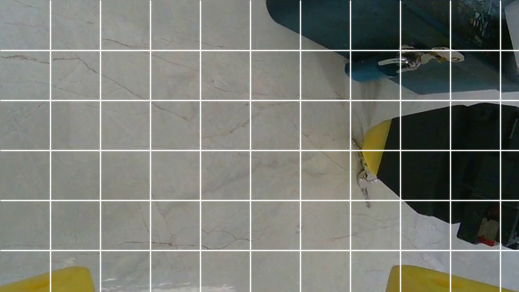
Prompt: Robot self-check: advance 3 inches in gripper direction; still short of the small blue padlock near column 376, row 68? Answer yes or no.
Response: yes

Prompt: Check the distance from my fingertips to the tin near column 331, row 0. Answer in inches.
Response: 5.5 inches

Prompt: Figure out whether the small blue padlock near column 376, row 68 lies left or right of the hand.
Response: right

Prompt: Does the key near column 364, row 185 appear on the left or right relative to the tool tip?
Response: right

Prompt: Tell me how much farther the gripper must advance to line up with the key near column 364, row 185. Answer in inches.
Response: 6.1 inches

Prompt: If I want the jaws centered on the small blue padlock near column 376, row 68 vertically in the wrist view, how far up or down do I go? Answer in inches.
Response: 0.9 inches up

